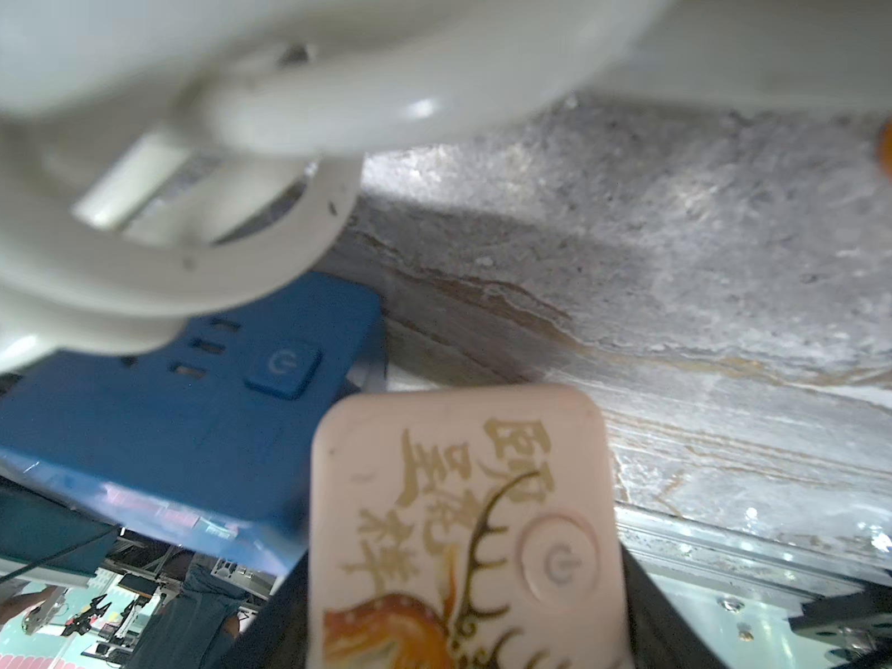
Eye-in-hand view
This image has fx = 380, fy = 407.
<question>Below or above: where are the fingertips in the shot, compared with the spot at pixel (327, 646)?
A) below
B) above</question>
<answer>B)</answer>
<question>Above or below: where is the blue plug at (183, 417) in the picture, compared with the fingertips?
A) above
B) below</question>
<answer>A)</answer>
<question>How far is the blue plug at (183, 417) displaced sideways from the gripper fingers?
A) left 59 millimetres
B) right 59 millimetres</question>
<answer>A)</answer>
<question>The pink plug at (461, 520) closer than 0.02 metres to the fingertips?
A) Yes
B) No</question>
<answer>B)</answer>
